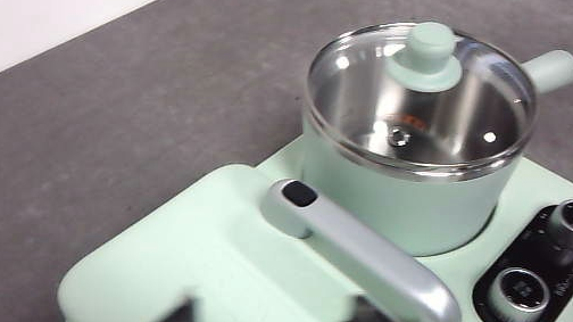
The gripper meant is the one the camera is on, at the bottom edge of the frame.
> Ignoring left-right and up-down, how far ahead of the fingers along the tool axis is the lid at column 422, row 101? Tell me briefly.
244 millimetres along the approach axis.
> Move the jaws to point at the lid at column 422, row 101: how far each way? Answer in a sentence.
Move the gripper 98 millimetres right and 3 millimetres up.
